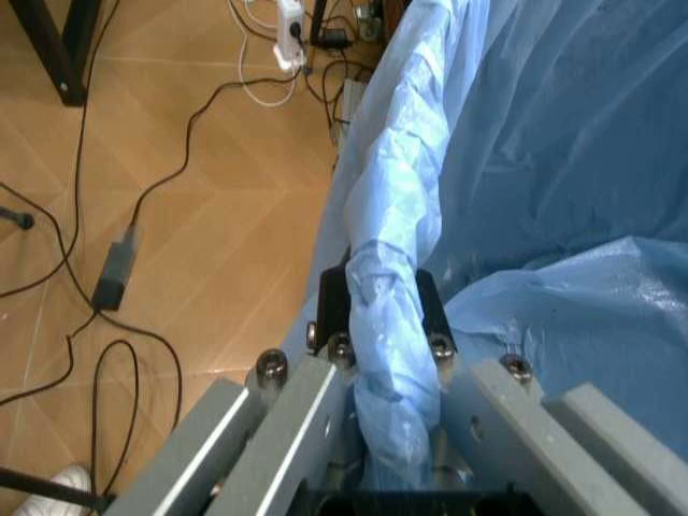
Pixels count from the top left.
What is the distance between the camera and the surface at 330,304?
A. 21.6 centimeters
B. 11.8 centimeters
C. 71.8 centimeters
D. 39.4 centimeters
B.
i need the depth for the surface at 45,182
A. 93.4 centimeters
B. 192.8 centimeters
A.
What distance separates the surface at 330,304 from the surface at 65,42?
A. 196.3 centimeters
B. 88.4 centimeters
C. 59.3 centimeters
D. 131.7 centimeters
D.
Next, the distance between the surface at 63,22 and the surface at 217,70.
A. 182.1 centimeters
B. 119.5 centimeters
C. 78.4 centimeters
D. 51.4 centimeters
D.
